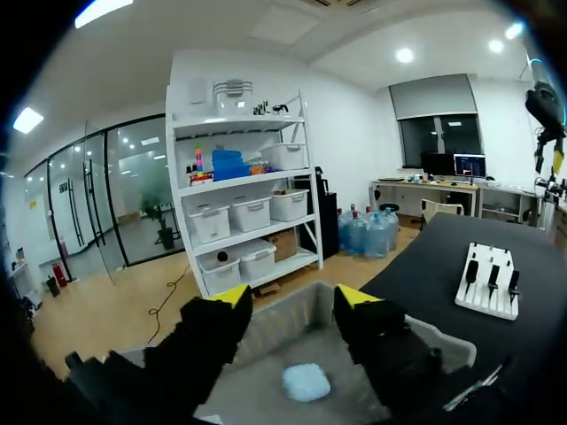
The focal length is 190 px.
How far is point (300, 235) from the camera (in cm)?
206.8
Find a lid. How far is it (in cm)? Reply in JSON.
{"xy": [246, 251], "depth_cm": 148.4}
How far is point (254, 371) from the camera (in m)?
0.180
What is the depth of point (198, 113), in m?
1.425
